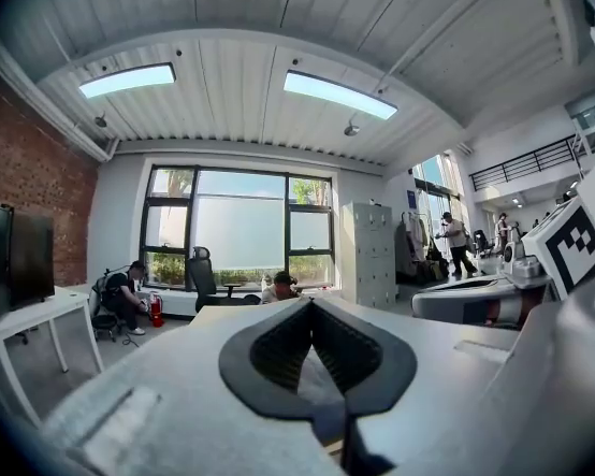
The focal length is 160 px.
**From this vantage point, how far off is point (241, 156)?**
241 centimeters

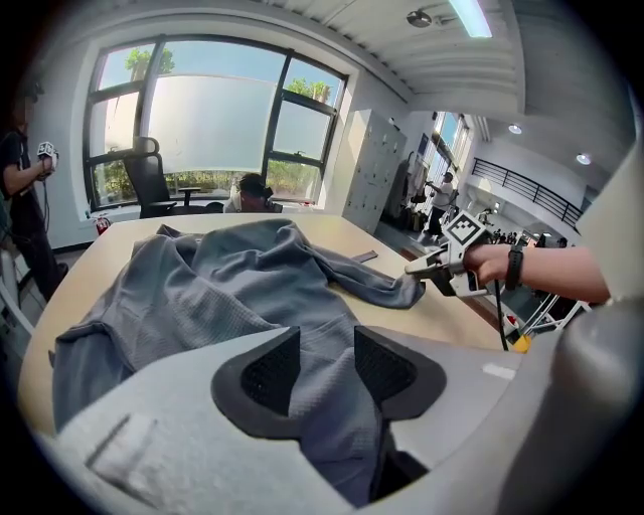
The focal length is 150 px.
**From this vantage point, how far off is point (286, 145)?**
178 centimeters

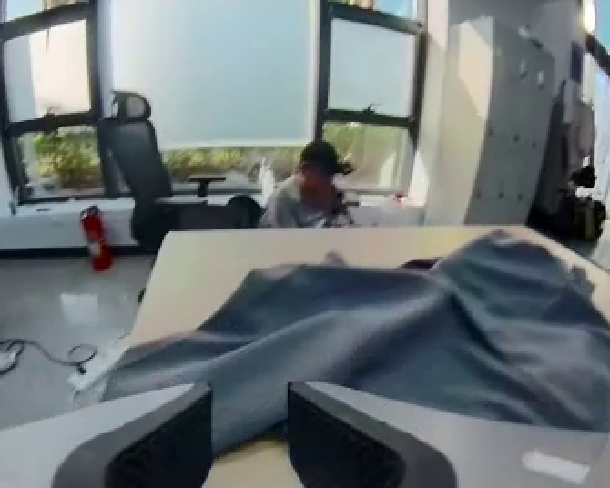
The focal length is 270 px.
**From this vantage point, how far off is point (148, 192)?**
117 centimeters

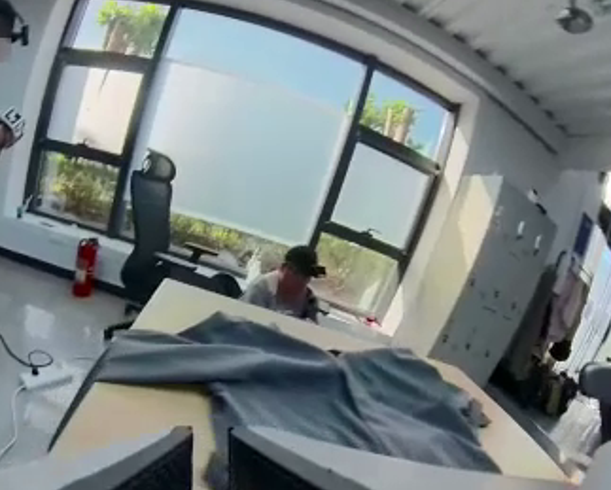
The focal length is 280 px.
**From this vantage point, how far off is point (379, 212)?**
261 centimeters

